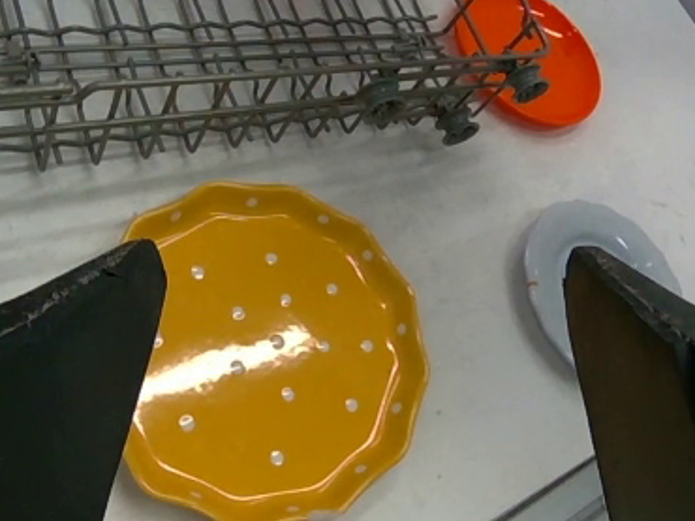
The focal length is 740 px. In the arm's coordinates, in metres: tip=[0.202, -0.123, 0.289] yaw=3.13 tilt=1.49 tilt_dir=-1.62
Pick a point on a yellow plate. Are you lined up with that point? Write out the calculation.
Yellow plate: at (290, 369)
Going straight down, the gripper lands at: (120, 496)
Offset right in the picture: about 0.078 m
Offset up in the picture: about 0.074 m
Picture right, in the arm's axes = (cos(yaw), sin(yaw)) = (cos(3.13), sin(3.13)) = (-1.000, 0.012)
Picture up, in the arm's axes = (-sin(yaw), cos(yaw)) = (-0.012, -1.000)
Move = offset right * picture right + offset up * picture up = 0.078 * (-1.000, 0.012) + 0.074 * (-0.012, -1.000) = (-0.079, -0.073) m
New position = tip + move = (0.202, -0.123) + (-0.079, -0.073) = (0.123, -0.196) m
Distance to move = sqrt((-0.079)^2 + (-0.073)^2) = 0.108 m
Lined up (within 0.02 m)? 0.108 >= 0.02, so no
